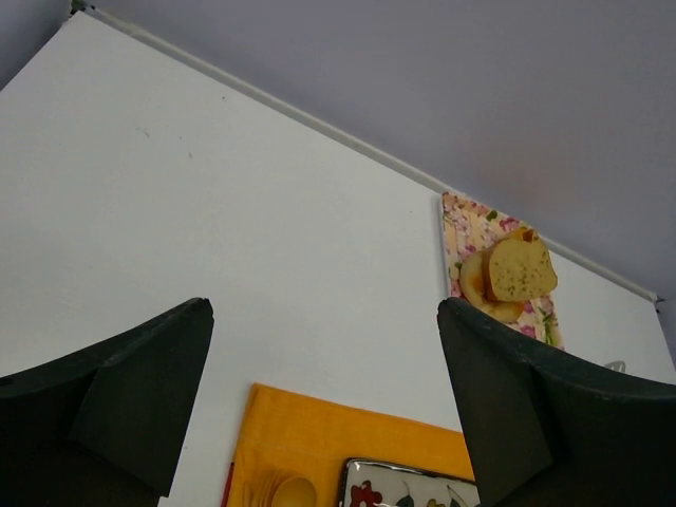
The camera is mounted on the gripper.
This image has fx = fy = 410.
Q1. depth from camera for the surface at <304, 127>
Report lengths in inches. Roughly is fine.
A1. 23 inches

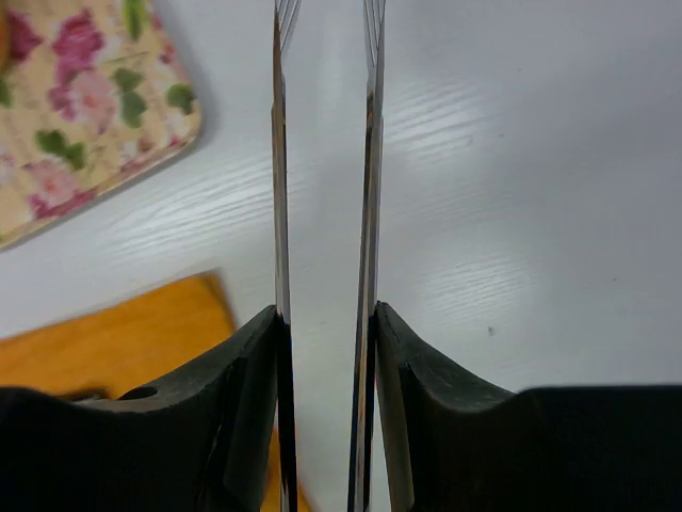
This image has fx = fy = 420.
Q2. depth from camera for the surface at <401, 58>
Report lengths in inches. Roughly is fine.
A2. 10 inches

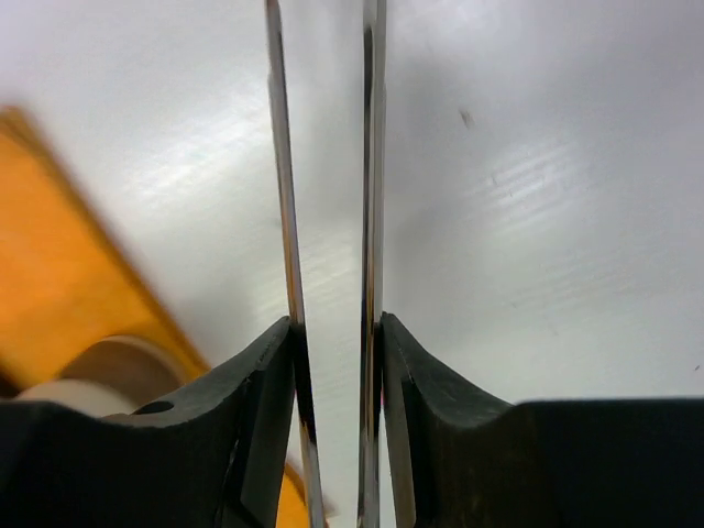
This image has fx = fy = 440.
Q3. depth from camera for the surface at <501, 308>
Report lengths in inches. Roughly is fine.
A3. 8 inches

